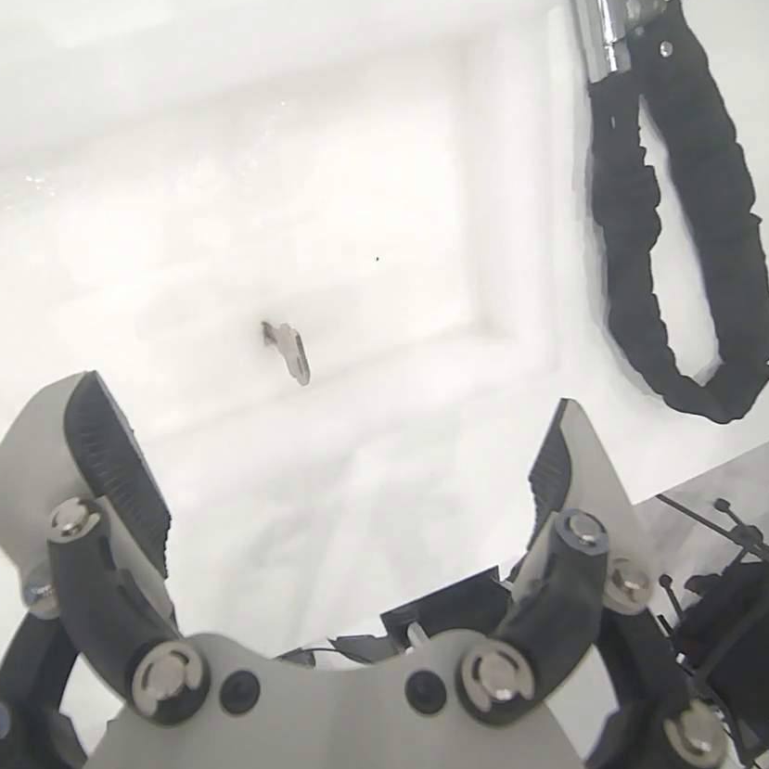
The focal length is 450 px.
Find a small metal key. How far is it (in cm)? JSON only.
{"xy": [290, 349], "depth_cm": 19.4}
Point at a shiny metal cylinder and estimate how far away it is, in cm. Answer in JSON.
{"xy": [602, 18], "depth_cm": 17.7}
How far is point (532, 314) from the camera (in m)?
0.191
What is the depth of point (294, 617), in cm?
30.2
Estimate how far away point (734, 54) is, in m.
0.215
